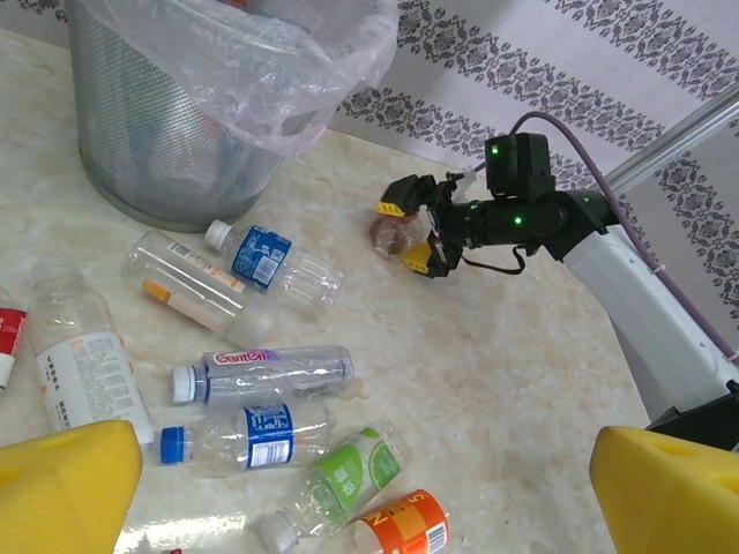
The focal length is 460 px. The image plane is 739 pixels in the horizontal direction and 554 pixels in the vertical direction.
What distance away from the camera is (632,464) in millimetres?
82

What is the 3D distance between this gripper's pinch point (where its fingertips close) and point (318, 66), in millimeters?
291

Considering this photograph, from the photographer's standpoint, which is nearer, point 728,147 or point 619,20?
point 619,20

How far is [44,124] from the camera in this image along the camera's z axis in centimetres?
50.1

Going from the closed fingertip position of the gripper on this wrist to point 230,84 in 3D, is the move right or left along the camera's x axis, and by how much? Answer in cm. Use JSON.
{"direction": "left", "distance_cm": 9.3}

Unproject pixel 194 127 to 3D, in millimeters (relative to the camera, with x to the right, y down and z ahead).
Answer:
(-138, -127, 373)

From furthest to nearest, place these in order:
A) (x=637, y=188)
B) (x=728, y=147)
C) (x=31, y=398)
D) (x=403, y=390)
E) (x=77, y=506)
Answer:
(x=637, y=188), (x=728, y=147), (x=403, y=390), (x=31, y=398), (x=77, y=506)

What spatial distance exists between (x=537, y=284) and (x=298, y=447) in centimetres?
56.3

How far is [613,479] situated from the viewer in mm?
87

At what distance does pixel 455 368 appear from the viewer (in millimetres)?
627

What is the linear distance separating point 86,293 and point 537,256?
28.82 inches

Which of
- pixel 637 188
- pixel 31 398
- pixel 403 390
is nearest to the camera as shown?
pixel 31 398

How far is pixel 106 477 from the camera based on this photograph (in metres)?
0.084

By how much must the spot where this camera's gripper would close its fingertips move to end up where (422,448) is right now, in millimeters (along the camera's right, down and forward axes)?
(71, 167, 450)

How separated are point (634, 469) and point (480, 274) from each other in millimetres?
685

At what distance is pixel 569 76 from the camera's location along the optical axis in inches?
27.63

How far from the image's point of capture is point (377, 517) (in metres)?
0.432

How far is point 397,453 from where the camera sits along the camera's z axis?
1.519ft

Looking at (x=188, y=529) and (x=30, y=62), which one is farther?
(x=30, y=62)

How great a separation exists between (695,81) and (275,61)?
0.762 m

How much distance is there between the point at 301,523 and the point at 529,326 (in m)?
0.483

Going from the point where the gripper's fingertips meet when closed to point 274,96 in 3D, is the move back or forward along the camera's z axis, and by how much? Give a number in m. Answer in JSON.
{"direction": "forward", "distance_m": 0.233}

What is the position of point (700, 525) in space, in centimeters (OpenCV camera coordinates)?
(5.0, 3.6, 6.6)

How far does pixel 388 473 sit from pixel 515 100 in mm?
605

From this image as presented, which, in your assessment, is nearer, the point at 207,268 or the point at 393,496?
the point at 207,268

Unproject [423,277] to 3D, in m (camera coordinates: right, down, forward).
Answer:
(0.091, -0.005, 0.679)

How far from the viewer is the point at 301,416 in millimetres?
432
